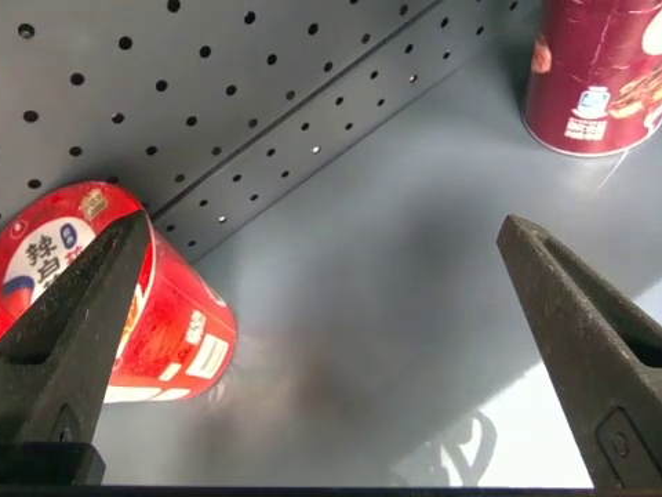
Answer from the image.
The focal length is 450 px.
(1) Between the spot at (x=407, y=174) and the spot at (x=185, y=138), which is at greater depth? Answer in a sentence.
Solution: The spot at (x=407, y=174) is further.
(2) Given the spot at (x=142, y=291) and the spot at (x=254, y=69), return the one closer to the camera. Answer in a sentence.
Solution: That would be the spot at (x=142, y=291).
